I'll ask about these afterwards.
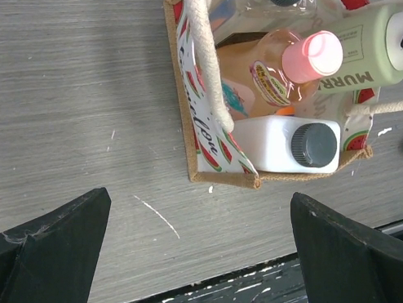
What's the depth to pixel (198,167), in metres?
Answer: 0.394
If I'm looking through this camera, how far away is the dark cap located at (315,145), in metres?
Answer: 0.243
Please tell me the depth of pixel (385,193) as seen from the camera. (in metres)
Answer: 0.511
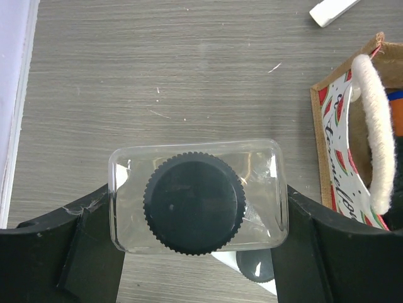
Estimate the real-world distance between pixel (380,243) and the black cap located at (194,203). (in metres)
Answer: 0.052
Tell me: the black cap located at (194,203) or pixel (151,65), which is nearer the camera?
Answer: black cap located at (194,203)
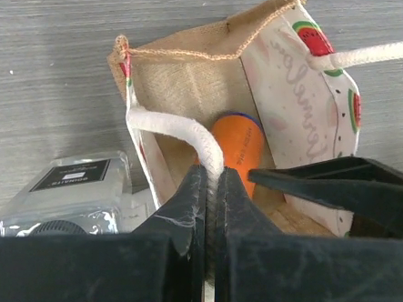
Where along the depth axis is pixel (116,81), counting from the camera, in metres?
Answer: 0.323
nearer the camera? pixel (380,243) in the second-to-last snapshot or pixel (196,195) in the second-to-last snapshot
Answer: pixel (380,243) in the second-to-last snapshot
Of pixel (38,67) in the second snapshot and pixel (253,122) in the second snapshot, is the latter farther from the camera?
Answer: No.
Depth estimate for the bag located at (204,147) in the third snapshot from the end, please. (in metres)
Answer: 0.335
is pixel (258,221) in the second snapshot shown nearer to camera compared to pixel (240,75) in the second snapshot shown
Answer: Yes.
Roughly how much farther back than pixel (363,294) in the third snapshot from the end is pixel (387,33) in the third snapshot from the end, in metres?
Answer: 0.184
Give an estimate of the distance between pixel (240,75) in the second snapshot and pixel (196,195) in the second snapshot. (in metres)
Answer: 0.333
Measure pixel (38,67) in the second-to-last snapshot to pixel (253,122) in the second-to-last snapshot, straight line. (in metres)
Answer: 0.389
